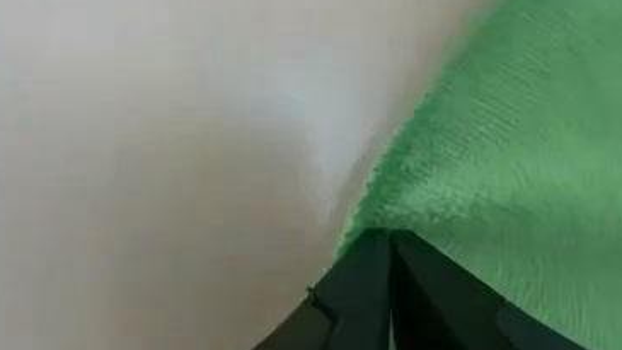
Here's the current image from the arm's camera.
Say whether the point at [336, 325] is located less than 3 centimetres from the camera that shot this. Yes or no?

No.

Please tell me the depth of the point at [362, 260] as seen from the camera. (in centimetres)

Approximately 9.0 centimetres.

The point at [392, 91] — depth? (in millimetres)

Approximately 112 millimetres.

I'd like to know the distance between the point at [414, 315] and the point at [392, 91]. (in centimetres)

Approximately 4.9 centimetres.

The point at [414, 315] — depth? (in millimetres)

Approximately 80 millimetres.

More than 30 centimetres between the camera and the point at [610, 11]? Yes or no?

No.

